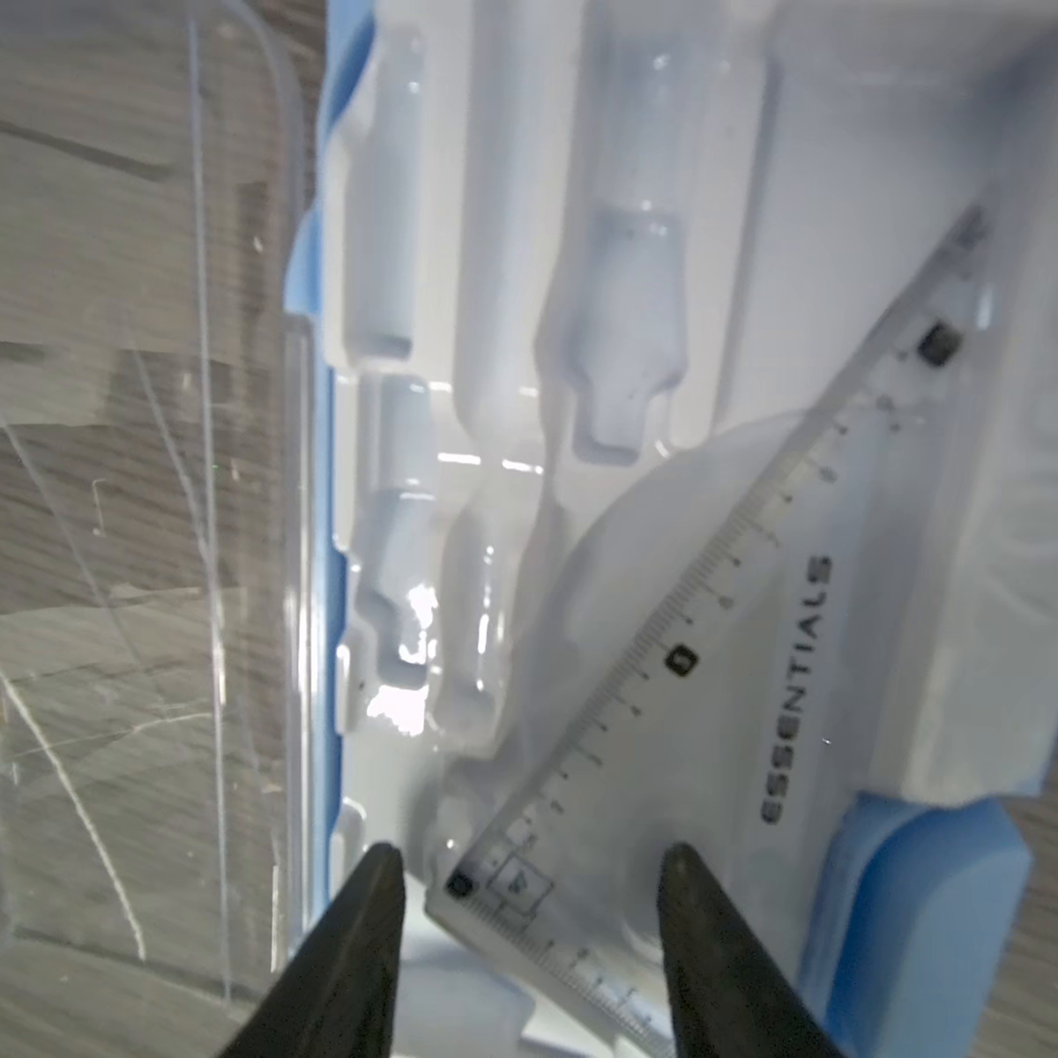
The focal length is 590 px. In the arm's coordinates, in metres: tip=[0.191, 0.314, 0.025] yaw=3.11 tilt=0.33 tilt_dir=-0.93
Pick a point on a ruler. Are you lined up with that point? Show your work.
Ruler: at (552, 909)
Going straight down, the gripper lands at: (553, 871)
Offset right in the picture ~ 0.001 m
Offset up in the picture ~ -0.002 m
Picture right, in the arm's axes = (cos(yaw), sin(yaw)) = (cos(3.11), sin(3.11)) = (-1.000, 0.032)
Picture up, in the arm's axes = (-sin(yaw), cos(yaw)) = (-0.032, -1.000)
Move = offset right * picture right + offset up * picture up = 0.001 * (-1.000, 0.032) + (-0.002) * (-0.032, -1.000) = (-0.001, 0.002) m
Target = tip + move = (0.191, 0.314) + (-0.001, 0.002) = (0.190, 0.316) m
Distance to move = sqrt((-0.001)**2 + 0.002**2) = 0.002 m
Lined up (within 0.02 m)? 0.002 < 0.02, so yes
